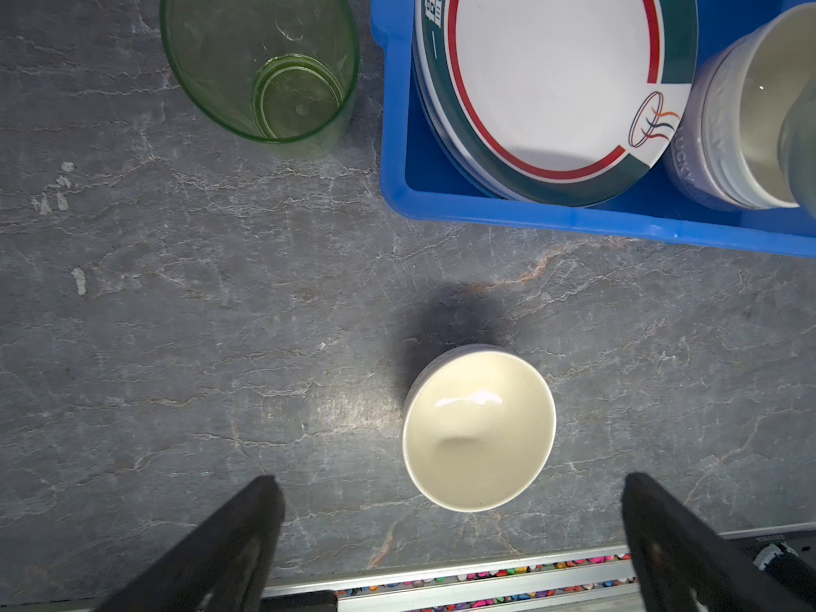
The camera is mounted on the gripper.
If you faced the camera, which of your ears, right or left, would be farther from the translucent green cup at <262, 58>?
Options: left | right
Answer: left
Of the right or left border of the picture, which does the translucent green cup at <262, 58> sit away from?
Options: left | right
Answer: right
